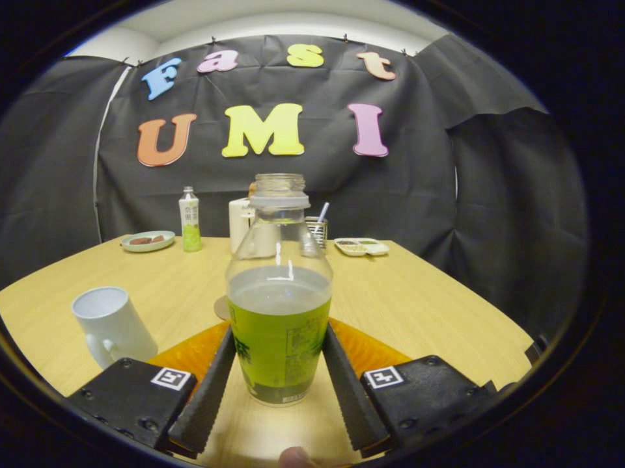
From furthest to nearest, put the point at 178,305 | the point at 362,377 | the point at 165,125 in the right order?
1. the point at 165,125
2. the point at 178,305
3. the point at 362,377

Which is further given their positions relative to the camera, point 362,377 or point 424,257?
point 424,257

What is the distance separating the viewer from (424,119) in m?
0.734

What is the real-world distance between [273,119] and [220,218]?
531 mm

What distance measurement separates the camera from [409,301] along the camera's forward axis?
0.335 meters

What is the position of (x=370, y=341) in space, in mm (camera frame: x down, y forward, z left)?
(74, 108, -38)

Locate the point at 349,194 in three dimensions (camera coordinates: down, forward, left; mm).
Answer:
(-182, 831, -155)

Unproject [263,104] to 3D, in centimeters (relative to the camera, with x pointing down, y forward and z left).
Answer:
(-65.3, 72.5, 18.2)

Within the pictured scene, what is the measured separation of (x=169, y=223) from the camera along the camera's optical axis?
2.471 feet

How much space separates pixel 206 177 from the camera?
749mm

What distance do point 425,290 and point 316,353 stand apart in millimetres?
349

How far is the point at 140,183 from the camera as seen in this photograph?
0.689m

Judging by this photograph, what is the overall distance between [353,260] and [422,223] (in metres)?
0.486

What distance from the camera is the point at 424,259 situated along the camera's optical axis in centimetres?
85.7

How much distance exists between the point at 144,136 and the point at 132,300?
3.070ft

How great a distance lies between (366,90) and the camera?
739 mm

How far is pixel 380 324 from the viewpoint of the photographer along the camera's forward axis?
271mm

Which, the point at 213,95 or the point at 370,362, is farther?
the point at 213,95

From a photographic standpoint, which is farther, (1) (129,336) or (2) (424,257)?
(2) (424,257)

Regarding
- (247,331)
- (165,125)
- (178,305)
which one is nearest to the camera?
(247,331)

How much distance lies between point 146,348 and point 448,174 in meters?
1.110

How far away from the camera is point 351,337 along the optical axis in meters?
0.115

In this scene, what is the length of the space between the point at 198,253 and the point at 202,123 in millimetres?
666
